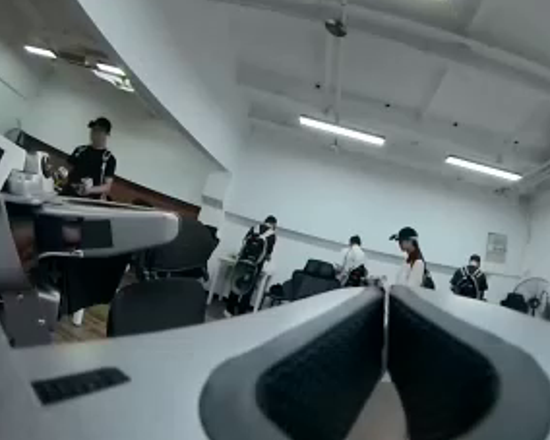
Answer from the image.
point (518, 18) observed depth (metres) ... 1.7
point (196, 51) depth from viewpoint (metres) ... 3.4
point (159, 134) distance from point (388, 115) (metres) ... 4.5
point (184, 156) camera range (metres) ... 5.8
point (388, 115) camera range (metres) ... 3.9
